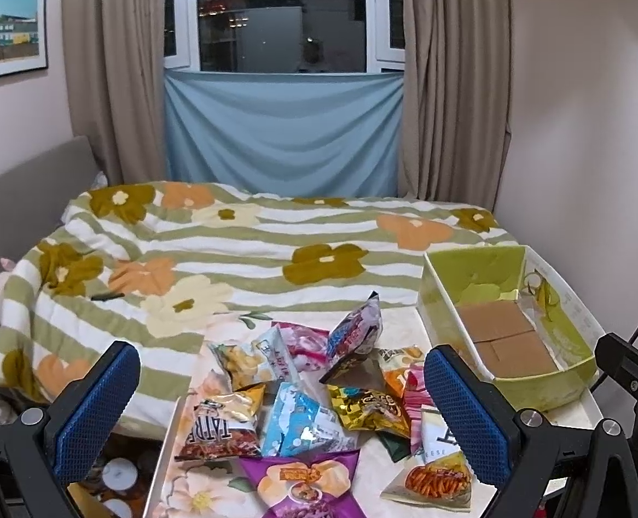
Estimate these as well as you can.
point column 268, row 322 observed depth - 615 mm.
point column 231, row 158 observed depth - 1701 mm.
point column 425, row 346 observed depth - 562 mm.
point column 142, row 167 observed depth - 1476 mm.
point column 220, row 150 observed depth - 1672 mm.
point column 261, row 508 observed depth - 315 mm.
